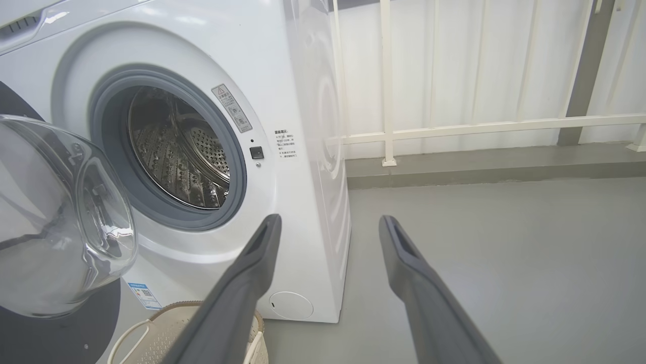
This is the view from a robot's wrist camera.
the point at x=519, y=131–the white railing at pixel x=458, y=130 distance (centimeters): 36.6
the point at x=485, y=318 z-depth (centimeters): 59.1
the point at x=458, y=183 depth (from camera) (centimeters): 119.5
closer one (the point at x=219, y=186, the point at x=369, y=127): point at x=219, y=186
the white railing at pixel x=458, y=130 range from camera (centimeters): 121.4
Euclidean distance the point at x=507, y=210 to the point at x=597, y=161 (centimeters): 52.9
